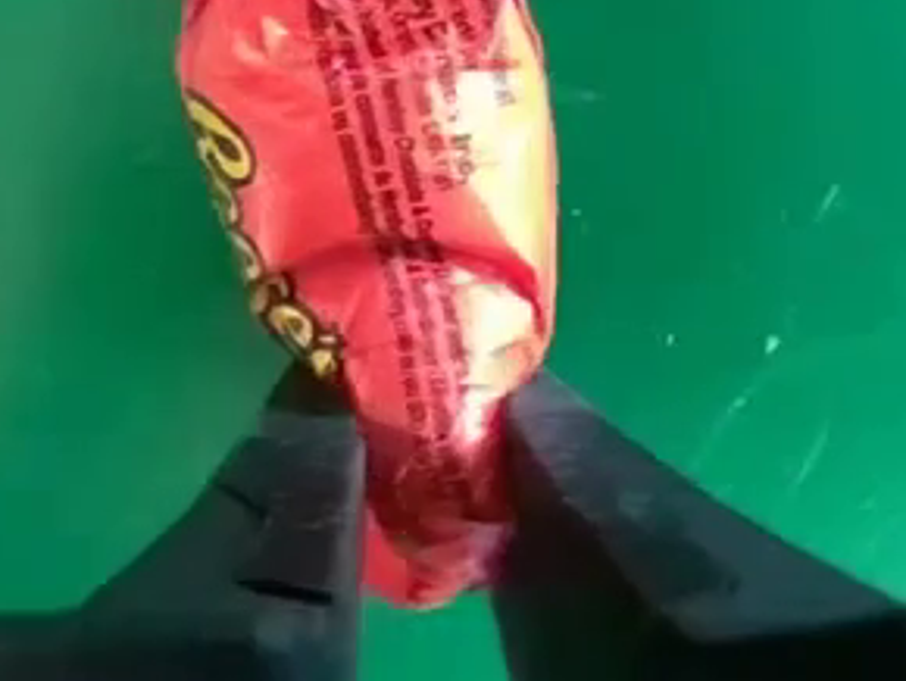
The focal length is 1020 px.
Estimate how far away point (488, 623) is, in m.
0.116
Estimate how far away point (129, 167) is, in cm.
10.7
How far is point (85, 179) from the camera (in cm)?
10.8
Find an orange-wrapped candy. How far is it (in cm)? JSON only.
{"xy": [360, 57], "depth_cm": 8.3}
